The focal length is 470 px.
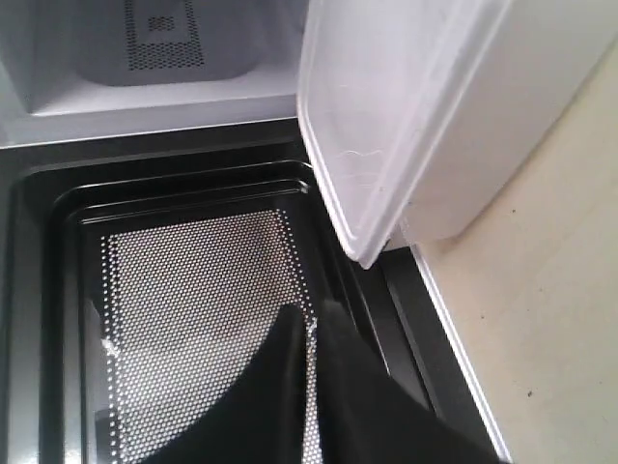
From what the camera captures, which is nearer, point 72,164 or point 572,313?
point 572,313

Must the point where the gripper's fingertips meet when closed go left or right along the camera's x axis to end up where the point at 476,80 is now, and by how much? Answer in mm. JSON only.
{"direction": "right", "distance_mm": 55}

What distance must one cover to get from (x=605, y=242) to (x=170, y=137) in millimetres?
247

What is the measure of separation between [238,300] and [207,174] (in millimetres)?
84

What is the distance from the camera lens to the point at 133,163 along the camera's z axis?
11.66 inches

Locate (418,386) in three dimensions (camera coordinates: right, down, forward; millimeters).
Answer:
(56, 88, 243)

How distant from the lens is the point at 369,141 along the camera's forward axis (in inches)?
8.70

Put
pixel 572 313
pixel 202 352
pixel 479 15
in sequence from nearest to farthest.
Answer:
pixel 479 15
pixel 572 313
pixel 202 352

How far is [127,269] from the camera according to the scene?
274 mm

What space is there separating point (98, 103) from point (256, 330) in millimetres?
175

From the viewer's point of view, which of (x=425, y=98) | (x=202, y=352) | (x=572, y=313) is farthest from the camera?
(x=202, y=352)

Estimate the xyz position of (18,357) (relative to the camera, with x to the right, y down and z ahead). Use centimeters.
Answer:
(-13.7, 6.9, 22.8)

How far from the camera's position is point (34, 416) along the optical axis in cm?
21.6

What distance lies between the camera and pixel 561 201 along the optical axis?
195 mm

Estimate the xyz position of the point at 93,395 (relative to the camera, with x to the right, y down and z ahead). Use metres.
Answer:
(-0.106, 0.091, 0.237)

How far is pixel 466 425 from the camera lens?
23.6cm

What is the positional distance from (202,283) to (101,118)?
12.6 cm

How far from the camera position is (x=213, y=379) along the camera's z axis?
0.808 feet

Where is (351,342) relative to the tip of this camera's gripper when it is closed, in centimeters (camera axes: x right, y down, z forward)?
(0.9, -0.6, -2.5)

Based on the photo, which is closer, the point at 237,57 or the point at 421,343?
the point at 421,343

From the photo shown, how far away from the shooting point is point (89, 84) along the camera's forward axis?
0.315 metres

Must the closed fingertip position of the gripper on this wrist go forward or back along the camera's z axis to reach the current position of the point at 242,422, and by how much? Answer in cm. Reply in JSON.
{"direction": "back", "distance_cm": 5.2}

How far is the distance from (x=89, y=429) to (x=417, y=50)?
22.3cm

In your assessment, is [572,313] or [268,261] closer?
[572,313]

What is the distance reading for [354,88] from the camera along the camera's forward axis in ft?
0.751

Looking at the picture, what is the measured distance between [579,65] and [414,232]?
0.102 meters

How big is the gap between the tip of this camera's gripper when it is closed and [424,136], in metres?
0.091
